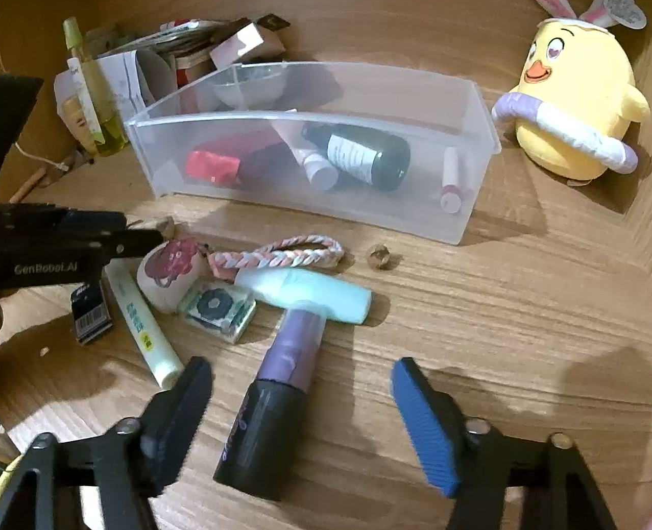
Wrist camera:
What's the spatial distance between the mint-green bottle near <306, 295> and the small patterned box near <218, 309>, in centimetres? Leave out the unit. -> 4.5
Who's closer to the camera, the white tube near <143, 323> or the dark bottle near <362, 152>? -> white tube
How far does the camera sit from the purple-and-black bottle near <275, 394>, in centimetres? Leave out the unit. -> 10.9
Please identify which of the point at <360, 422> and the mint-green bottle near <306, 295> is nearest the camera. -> point at <360, 422>
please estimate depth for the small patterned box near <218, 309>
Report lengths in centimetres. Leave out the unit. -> 15.1
